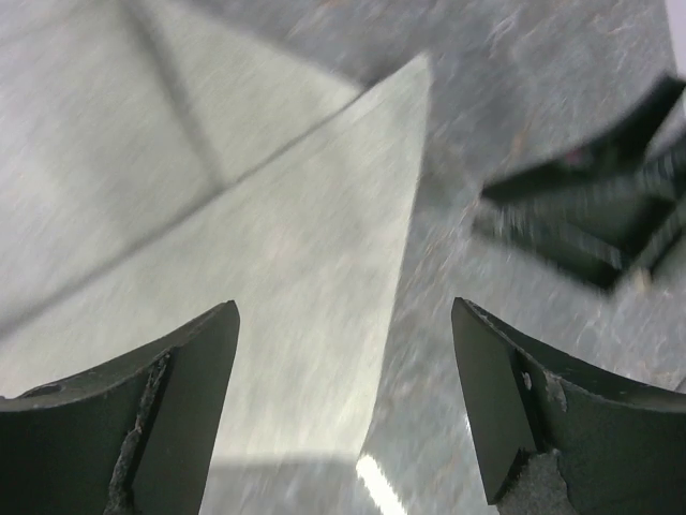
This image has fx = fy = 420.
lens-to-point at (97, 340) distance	21.2 cm.
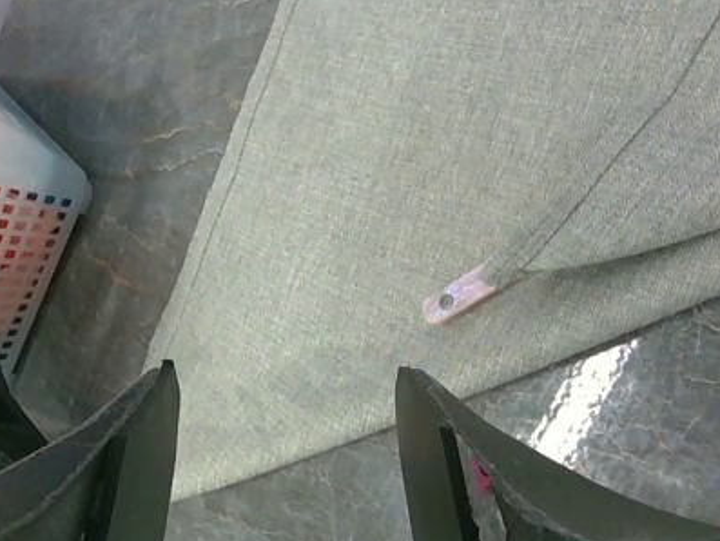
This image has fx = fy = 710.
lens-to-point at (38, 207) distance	44.3 cm.
